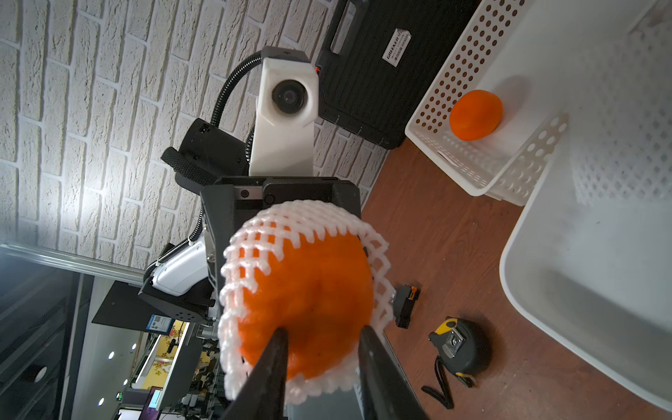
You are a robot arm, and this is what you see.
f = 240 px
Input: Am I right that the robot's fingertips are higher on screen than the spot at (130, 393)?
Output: yes
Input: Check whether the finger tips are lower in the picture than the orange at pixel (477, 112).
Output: yes
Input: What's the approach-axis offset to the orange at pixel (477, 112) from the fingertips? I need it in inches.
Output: around 13.1 in
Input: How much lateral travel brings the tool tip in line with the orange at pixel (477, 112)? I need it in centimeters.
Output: right by 23.8 cm
